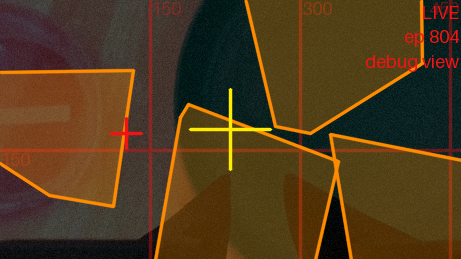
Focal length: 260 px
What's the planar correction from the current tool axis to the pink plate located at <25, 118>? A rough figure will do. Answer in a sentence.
Shift 16 cm to the left and 1 cm up.
